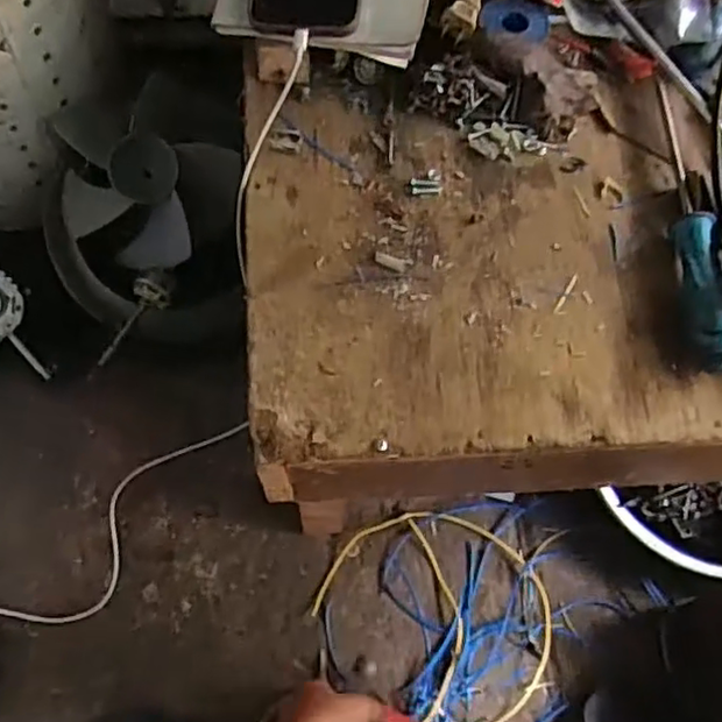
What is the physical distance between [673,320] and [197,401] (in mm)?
487

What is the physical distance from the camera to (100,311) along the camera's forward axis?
763mm

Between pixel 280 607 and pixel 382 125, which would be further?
pixel 280 607

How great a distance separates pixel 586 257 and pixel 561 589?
0.373 meters

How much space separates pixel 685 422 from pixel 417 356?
0.561ft

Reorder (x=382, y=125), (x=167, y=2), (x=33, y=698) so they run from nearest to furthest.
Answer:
(x=382, y=125), (x=33, y=698), (x=167, y=2)

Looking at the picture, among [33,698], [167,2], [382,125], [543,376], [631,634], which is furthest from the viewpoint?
[167,2]

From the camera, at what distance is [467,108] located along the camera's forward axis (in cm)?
55.0

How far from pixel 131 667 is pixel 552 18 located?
0.671 m

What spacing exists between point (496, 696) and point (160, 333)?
496mm

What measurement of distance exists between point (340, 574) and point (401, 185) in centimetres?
40.2

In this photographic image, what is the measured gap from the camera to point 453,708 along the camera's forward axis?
0.686m

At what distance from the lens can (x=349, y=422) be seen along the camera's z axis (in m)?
0.453

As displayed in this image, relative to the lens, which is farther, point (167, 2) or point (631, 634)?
point (167, 2)

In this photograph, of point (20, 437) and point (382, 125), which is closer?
point (382, 125)

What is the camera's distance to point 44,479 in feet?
2.493

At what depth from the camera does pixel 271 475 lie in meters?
0.461

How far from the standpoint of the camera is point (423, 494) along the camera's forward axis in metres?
0.776

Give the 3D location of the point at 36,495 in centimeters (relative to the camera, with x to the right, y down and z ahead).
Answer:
(-33.7, 14.0, 75.4)

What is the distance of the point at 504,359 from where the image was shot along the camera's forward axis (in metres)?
0.477

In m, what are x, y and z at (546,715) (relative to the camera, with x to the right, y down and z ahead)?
(0.172, 0.329, 0.689)

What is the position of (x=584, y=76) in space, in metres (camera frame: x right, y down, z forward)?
(0.168, -0.215, 0.562)

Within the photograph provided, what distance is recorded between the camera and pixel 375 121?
1.794 ft
